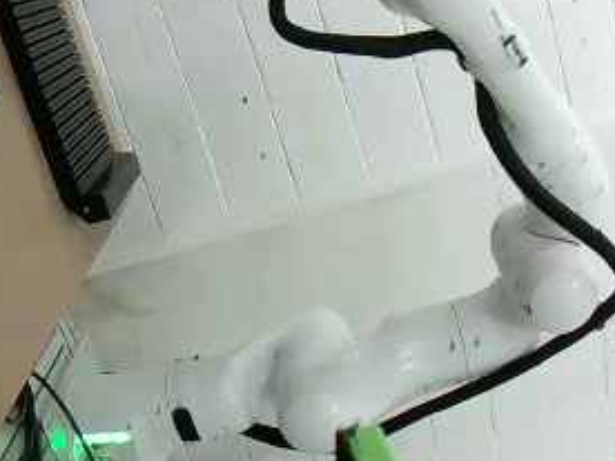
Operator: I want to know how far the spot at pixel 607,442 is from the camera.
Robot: About 2533 mm.
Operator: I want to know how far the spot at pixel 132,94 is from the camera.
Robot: About 2026 mm.
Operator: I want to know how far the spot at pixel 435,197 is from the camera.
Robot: About 2097 mm.
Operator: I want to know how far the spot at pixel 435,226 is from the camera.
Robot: About 2121 mm.
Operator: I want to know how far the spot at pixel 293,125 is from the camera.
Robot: About 2074 mm.
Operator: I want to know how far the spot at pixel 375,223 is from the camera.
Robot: About 2114 mm.
